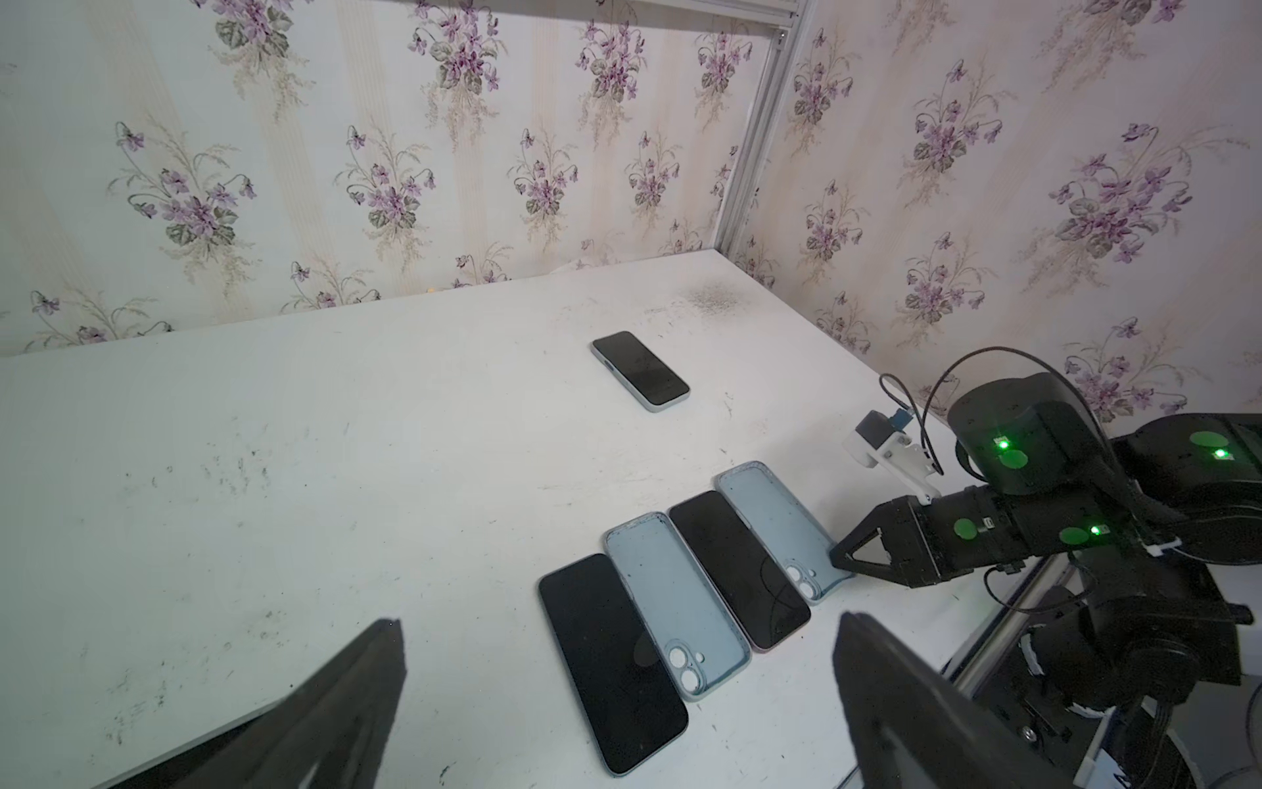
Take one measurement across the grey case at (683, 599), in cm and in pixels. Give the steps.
True size: about 7.1 cm
Edges: (644, 620), (712, 585)
Size in pixels = sqrt((712 - 644)^2 + (620 - 585)^2) = 76 px
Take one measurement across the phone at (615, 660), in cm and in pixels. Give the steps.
True size: about 6.9 cm
Edges: (572, 680), (652, 644)
Size in pixels = sqrt((652 - 572)^2 + (680 - 644)^2) = 88 px
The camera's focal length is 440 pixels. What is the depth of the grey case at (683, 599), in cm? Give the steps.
Distance from the camera = focal length * true size / size in pixels = 440 * 7.1 / 76 = 41.1 cm
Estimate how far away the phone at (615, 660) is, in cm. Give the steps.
Distance from the camera = focal length * true size / size in pixels = 440 * 6.9 / 88 = 34.5 cm
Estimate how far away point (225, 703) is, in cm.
30.4
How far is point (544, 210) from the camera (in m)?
0.75
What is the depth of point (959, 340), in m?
0.69
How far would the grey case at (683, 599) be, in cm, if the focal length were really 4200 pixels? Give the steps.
Distance from the camera = focal length * true size / size in pixels = 4200 * 7.1 / 76 = 392.4 cm
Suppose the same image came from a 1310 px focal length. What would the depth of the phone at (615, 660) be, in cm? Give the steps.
Distance from the camera = focal length * true size / size in pixels = 1310 * 6.9 / 88 = 102.7 cm
